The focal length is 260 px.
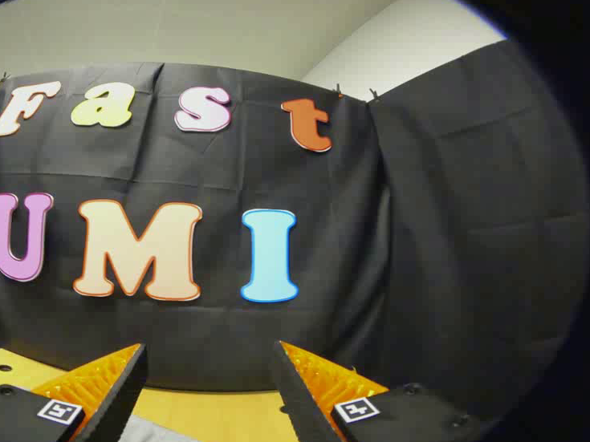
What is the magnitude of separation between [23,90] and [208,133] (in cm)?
83.6

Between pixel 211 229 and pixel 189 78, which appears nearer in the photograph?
pixel 211 229

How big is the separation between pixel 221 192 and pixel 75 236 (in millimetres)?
473

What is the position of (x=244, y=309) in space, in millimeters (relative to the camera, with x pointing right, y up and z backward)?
(-130, -278, -670)

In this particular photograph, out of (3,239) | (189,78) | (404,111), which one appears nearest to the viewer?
(3,239)

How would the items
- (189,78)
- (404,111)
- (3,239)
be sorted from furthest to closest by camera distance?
1. (404,111)
2. (189,78)
3. (3,239)

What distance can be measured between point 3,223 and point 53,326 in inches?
16.23

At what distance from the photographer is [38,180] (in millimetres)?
488

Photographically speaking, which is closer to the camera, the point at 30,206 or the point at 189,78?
the point at 30,206

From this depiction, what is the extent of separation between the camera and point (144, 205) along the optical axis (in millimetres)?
657

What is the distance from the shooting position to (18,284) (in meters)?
0.40

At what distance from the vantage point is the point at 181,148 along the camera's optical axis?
2.520 feet

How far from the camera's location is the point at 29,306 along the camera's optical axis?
1.336 feet

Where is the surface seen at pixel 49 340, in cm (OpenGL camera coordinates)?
(-68.7, -41.3, -41.7)

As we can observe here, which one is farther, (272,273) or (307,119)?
(307,119)

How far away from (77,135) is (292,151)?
76.4 cm

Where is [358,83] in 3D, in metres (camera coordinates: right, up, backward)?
(0.589, 1.186, -1.714)

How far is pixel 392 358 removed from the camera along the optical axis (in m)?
0.74

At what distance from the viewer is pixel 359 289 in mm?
844

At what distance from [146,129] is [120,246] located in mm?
469

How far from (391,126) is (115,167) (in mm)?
1159

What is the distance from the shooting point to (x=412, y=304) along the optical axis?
790 mm

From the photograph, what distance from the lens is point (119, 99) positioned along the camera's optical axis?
26.51 inches
